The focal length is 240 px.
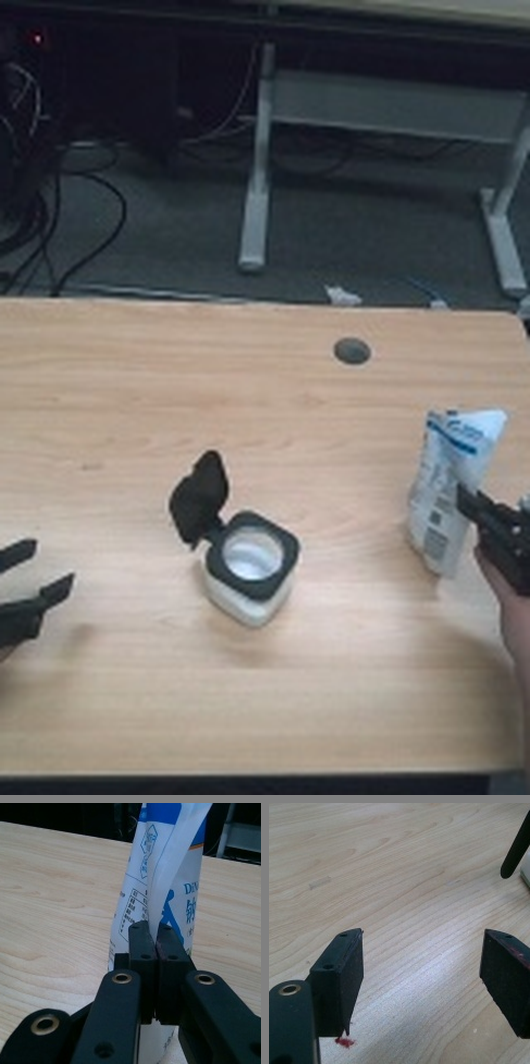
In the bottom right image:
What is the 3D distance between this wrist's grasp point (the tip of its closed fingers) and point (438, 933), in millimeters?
70

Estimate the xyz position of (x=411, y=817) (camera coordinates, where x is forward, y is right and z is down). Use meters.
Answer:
(0.339, 0.018, -0.167)

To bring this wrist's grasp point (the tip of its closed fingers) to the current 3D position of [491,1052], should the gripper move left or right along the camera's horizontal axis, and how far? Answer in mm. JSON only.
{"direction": "right", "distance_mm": 38}

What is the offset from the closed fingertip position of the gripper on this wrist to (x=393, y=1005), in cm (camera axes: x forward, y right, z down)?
(2.4, -1.3, 3.5)

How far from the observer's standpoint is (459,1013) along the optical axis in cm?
13.6

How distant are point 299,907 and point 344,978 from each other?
0.465ft

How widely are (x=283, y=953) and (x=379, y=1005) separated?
3.03 inches

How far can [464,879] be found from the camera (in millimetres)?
232

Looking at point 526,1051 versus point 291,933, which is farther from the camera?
point 291,933

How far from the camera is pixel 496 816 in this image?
0.36 metres

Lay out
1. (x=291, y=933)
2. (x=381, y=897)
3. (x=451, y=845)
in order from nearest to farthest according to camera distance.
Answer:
(x=291, y=933), (x=381, y=897), (x=451, y=845)

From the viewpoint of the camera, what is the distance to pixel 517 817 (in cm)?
35.7

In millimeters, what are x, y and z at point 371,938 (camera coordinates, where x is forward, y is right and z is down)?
(174, -20, 4)

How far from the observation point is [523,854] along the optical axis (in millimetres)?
187

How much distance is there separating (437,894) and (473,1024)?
0.389ft

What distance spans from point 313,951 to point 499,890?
17.3 centimetres

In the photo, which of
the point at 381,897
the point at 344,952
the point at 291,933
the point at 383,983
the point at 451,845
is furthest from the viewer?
the point at 451,845

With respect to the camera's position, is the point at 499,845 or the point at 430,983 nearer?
the point at 430,983

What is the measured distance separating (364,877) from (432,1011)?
146mm

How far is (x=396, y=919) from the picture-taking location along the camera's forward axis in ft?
0.62

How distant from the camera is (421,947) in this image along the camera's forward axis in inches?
6.67

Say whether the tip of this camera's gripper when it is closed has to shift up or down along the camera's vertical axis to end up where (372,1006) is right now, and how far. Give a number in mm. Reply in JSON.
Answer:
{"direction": "down", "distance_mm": 35}

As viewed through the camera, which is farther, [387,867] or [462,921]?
[387,867]

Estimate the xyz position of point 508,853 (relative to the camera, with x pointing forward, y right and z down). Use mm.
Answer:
(197, 91, -67)

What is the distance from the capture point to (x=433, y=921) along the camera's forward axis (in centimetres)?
18.9

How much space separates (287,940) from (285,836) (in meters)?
0.18

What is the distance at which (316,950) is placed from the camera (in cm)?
16.4
